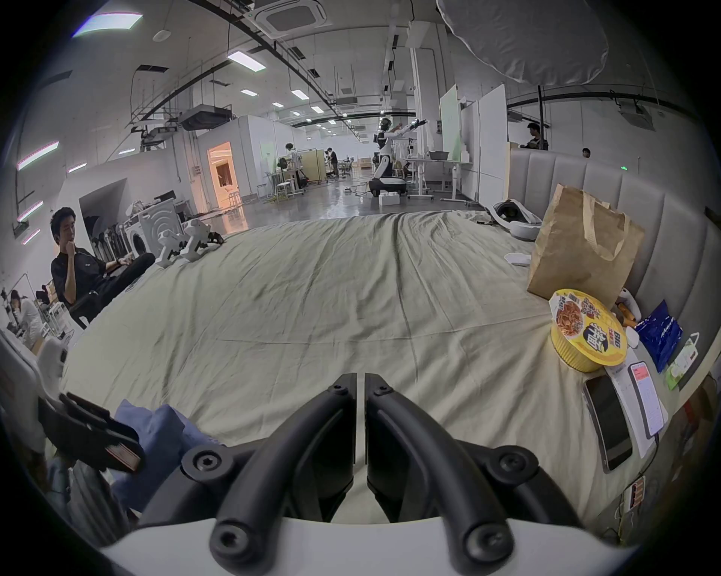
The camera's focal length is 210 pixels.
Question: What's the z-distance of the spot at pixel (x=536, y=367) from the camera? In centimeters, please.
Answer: 24.2

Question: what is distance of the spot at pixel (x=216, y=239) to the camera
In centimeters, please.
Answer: 88.8

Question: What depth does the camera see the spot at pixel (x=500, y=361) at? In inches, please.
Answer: 10.5

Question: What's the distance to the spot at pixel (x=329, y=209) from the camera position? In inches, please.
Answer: 139.3

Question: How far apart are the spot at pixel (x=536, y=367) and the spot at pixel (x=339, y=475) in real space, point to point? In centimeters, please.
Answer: 33.1

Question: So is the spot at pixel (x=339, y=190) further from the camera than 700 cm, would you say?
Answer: no

